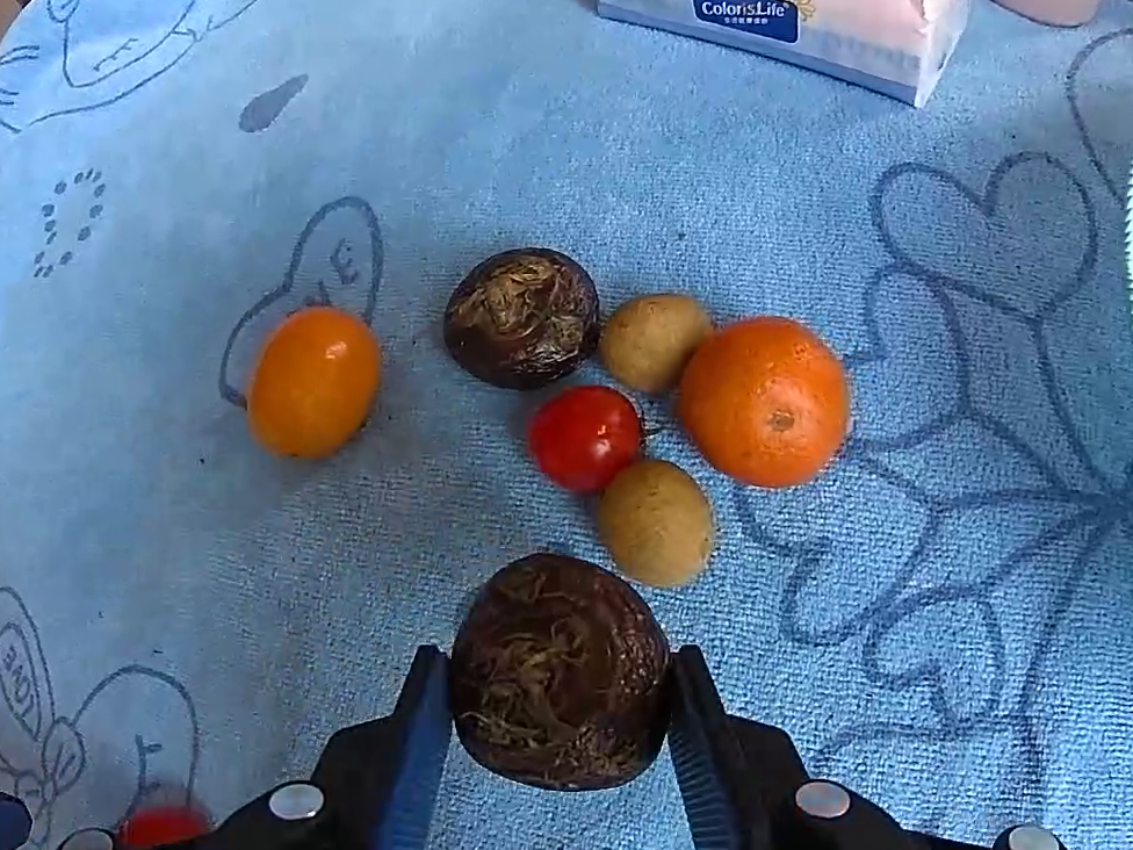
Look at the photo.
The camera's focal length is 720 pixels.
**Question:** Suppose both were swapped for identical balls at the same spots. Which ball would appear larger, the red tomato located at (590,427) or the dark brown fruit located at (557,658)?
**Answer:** The dark brown fruit.

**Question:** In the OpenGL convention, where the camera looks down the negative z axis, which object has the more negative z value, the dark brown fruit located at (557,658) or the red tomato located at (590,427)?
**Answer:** The red tomato.

